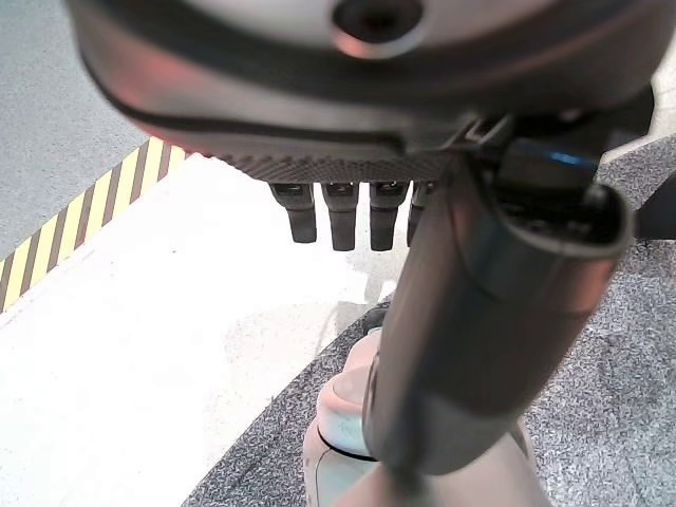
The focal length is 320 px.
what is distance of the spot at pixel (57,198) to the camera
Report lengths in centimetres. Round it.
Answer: roughly 55 centimetres
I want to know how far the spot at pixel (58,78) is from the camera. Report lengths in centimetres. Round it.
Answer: roughly 59 centimetres
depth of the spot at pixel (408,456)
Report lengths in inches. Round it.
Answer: roughly 4 inches
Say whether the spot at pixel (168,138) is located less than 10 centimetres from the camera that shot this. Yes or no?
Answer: yes
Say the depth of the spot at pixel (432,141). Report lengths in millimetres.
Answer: roughly 55 millimetres
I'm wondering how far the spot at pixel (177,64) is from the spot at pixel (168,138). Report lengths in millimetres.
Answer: roughly 19 millimetres
